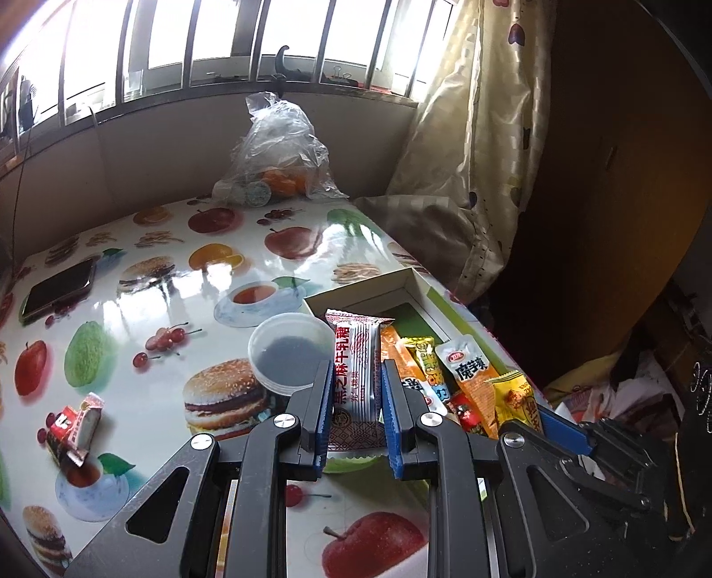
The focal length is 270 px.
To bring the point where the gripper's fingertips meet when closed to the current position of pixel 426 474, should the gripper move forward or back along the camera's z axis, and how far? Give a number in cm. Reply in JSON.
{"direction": "back", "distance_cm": 6.5}

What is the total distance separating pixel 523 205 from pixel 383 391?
26.98 inches

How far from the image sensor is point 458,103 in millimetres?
548

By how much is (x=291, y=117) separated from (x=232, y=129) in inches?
6.81

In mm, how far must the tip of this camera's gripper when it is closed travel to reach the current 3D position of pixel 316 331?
88

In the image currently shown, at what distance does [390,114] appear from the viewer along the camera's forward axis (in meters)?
0.594

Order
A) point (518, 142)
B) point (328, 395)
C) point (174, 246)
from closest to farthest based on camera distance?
1. point (328, 395)
2. point (174, 246)
3. point (518, 142)

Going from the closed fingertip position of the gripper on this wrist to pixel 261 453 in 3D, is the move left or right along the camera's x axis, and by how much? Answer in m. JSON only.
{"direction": "left", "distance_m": 0.025}

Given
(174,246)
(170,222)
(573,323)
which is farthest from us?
(573,323)

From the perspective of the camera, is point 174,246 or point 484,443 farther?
point 174,246

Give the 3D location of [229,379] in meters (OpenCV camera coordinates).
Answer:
(-0.115, 0.075, 0.228)

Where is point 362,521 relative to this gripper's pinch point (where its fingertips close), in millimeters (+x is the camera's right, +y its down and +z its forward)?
(7, 140, 31)

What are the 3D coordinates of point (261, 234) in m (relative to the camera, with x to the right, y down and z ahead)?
(-0.139, -0.096, 0.390)

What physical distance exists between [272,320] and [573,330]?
0.949m

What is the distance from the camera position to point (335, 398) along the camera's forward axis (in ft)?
0.352

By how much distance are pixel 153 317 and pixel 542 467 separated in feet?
1.128

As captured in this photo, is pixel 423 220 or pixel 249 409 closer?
pixel 249 409

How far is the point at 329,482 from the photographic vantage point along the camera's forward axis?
18.2 cm

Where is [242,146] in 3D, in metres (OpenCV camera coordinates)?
(-0.185, -0.252, 0.378)

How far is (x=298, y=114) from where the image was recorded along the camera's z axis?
35.2 centimetres

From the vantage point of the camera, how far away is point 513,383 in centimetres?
14.4

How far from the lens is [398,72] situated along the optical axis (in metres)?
0.572

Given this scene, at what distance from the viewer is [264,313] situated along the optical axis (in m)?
0.289

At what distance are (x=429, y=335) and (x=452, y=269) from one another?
39.0 centimetres

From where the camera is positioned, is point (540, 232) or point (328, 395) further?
point (540, 232)

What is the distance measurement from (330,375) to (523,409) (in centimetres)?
11.8

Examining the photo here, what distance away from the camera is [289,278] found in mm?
335
